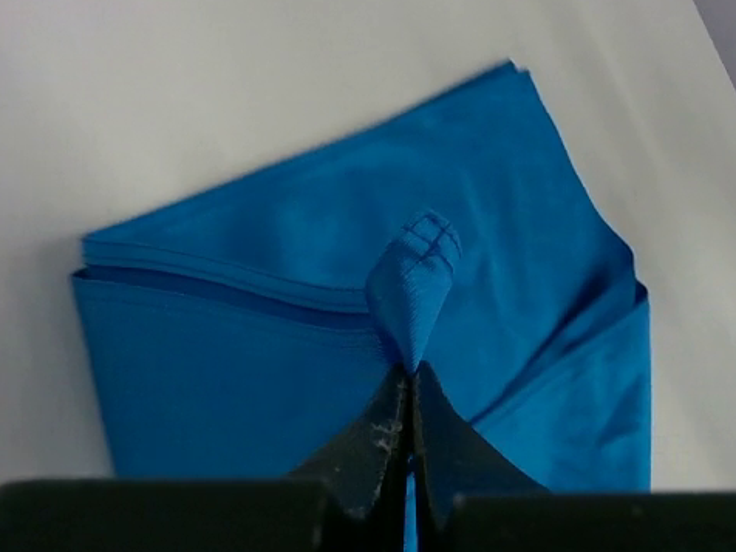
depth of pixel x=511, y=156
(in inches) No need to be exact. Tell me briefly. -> 15 inches or so.
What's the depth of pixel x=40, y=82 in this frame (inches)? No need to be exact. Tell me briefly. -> Maybe 9 inches.
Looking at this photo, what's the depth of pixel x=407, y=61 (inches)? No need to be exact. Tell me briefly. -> Pixel x=407, y=61 sits about 14 inches away.
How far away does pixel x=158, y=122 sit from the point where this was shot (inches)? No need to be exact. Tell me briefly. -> Its depth is about 10 inches.
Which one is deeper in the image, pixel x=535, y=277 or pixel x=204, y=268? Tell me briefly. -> That's pixel x=535, y=277.
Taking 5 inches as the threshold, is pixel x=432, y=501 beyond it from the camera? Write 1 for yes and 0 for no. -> 0
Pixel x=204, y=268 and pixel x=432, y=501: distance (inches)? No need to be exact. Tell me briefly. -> I get 7 inches.
